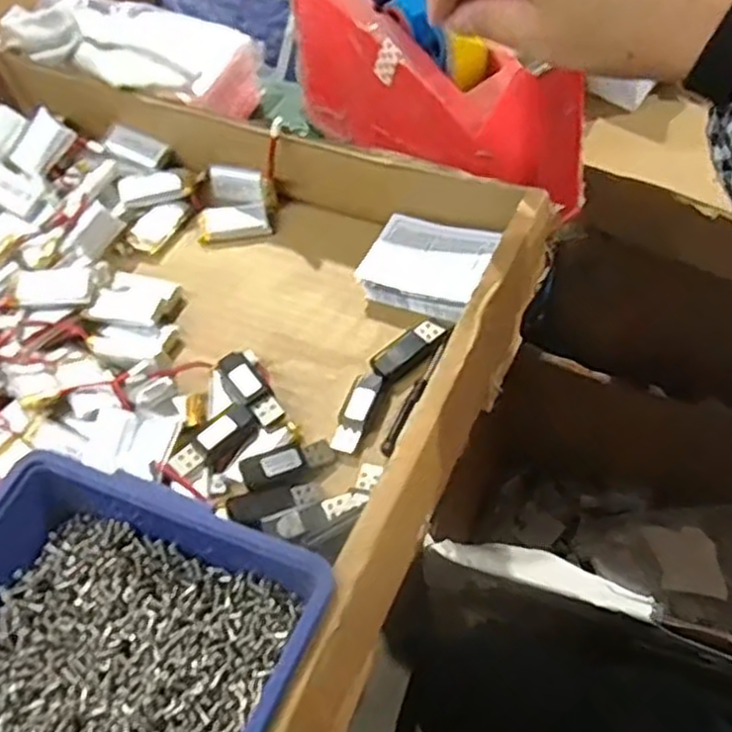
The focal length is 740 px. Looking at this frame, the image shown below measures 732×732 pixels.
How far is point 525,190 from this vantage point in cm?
38.7

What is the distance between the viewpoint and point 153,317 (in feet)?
1.373

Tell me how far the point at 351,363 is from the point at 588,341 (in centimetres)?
56.3

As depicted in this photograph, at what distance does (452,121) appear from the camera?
415 millimetres

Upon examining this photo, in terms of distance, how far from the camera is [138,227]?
1.524 ft

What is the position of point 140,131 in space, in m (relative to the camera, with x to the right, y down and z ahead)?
(-0.135, -0.141, 0.492)

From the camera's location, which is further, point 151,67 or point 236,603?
point 151,67

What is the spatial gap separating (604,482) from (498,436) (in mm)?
163

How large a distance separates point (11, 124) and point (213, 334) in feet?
0.607

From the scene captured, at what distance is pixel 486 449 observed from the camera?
3.372 feet

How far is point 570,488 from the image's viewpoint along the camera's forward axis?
41.25 inches

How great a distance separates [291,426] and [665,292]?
1.893 feet

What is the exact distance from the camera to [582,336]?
2.929ft

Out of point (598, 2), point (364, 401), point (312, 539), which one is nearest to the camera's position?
point (598, 2)

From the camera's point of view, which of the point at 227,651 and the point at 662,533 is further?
the point at 662,533

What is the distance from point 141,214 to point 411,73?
181 mm

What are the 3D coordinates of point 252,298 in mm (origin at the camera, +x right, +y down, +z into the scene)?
(-63, -37, 441)

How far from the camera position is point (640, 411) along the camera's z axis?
0.823 metres

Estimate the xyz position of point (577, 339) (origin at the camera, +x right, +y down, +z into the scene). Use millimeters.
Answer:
(261, -31, 899)

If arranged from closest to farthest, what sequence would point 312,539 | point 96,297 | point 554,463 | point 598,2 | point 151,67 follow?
point 598,2 < point 312,539 < point 96,297 < point 151,67 < point 554,463

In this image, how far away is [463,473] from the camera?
1.004m

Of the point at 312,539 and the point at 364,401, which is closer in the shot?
the point at 312,539

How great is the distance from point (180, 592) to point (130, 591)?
0.021m
